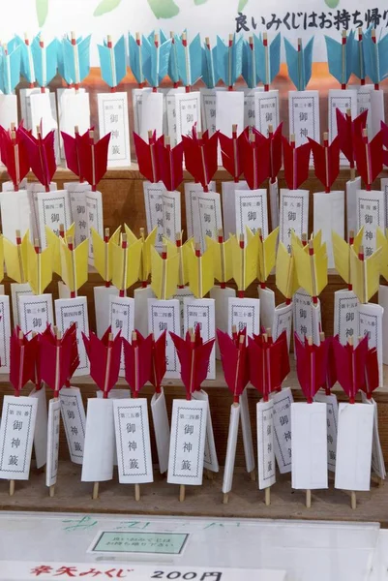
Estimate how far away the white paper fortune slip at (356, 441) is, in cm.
363.8
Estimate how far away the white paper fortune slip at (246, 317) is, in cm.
394.1
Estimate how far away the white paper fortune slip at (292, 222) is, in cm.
418.7
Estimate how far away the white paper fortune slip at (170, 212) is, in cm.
426.3
